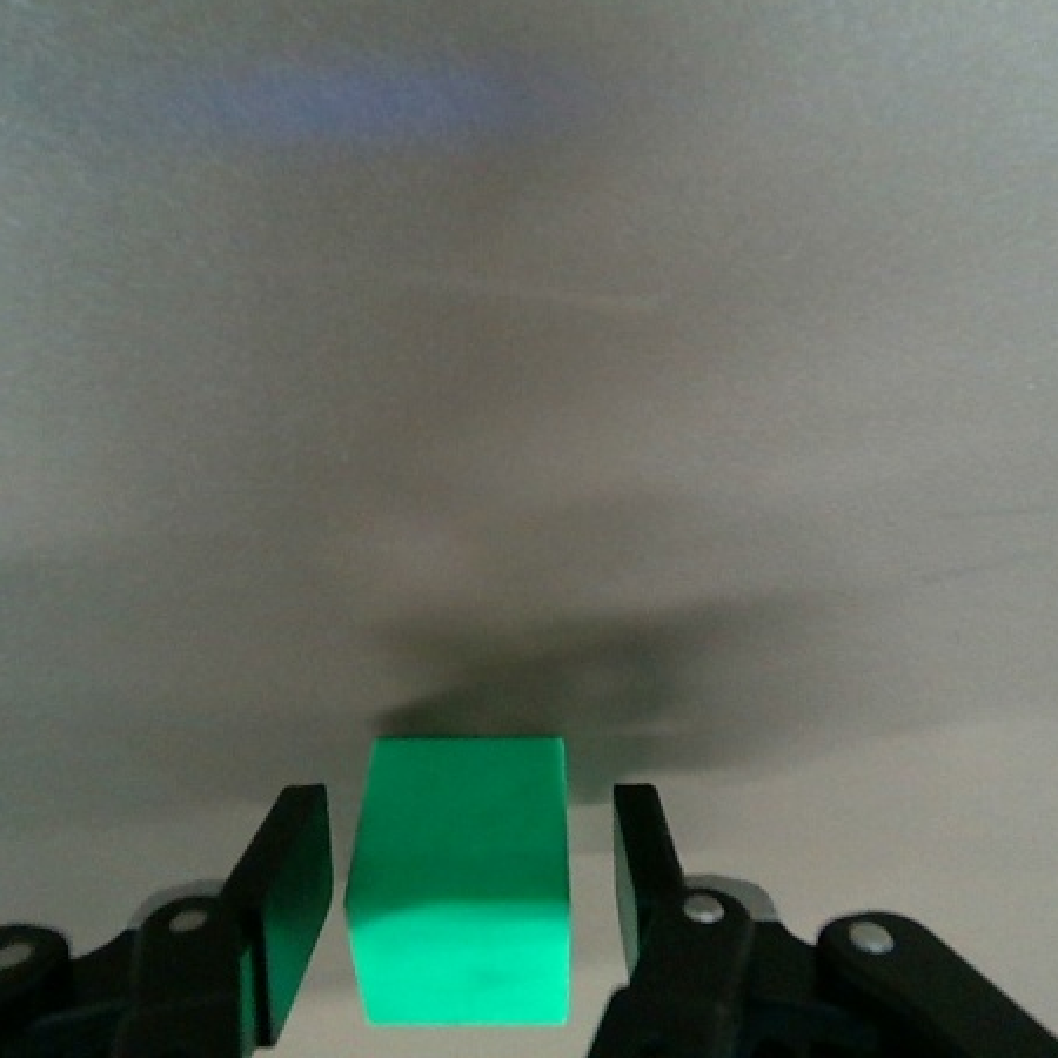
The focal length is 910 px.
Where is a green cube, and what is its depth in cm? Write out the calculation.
Location: (459, 887)
Endpoints: (349, 881), (567, 881)
Span in pixels = 567 - 349 = 218 px
Real span ≈ 3.5 cm
Distance = focal length * real span / span in pixels = 910 * 3.5 / 218 = 14.6 cm
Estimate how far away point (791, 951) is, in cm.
11.3
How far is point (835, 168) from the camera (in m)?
0.119
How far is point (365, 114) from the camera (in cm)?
11.5
